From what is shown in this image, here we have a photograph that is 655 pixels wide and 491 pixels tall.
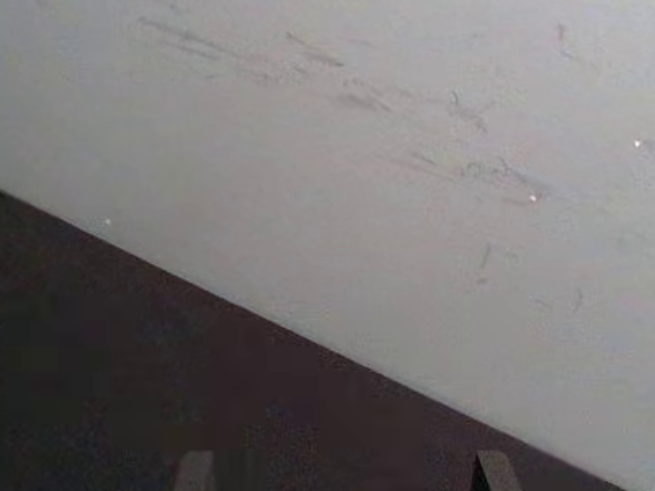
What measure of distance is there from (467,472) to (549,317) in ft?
0.360

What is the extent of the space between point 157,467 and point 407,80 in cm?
25.4

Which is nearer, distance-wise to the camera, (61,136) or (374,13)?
(374,13)

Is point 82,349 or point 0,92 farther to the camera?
point 0,92

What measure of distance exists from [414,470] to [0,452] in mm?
215

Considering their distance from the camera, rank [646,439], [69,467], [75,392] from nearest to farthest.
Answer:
[69,467] → [75,392] → [646,439]

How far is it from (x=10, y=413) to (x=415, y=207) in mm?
254

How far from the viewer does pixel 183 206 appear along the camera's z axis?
1.474 ft

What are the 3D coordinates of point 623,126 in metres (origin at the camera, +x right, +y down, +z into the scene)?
(0.164, -0.066, 0.361)

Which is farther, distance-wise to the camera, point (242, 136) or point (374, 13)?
point (242, 136)

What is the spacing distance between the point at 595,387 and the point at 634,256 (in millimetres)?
91

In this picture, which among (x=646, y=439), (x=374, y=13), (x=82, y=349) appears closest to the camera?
(x=82, y=349)

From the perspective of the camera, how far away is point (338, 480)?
1.099ft

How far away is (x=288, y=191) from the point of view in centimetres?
42.5

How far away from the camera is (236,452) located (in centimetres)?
32.7

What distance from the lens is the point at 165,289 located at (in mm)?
436

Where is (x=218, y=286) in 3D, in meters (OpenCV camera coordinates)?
(-0.079, 0.030, 0.462)

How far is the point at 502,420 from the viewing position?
1.438ft

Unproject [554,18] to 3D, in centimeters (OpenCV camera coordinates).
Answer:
(12.3, -12.3, 35.3)

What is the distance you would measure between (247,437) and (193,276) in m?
0.158

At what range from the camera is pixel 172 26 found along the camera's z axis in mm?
411

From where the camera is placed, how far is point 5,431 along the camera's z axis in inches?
11.30

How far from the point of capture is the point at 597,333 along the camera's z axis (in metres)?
0.402
